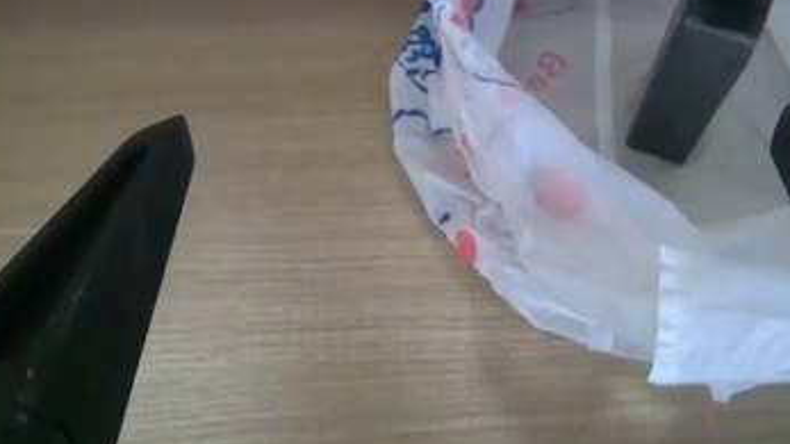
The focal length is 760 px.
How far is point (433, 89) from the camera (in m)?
0.372
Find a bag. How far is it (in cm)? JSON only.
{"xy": [645, 253], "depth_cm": 25.5}
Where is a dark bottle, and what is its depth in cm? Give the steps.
Location: (716, 28)
Edge pixels: (677, 14), (753, 50)
Size in the image = √((753 - 677)² + (50 - 14)²) = 84 px
Physical size ≈ 3.3 cm
Depth = focal length · physical size / size in the image = 760 · 3.3 / 84 = 29.9 cm
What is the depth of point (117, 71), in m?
0.399
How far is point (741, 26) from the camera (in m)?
0.298
